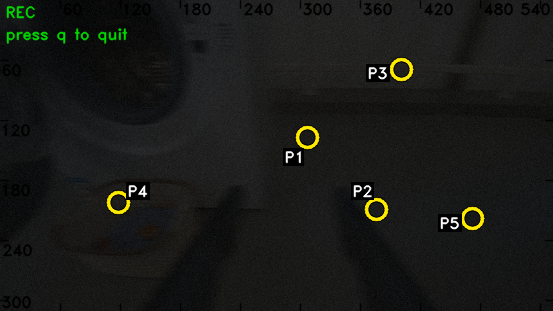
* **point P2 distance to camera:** 0.652 meters
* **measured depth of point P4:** 0.622 meters
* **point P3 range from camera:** 1.148 meters
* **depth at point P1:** 1.028 meters
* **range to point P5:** 0.601 meters
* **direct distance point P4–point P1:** 0.732 meters
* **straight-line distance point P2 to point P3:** 0.854 meters
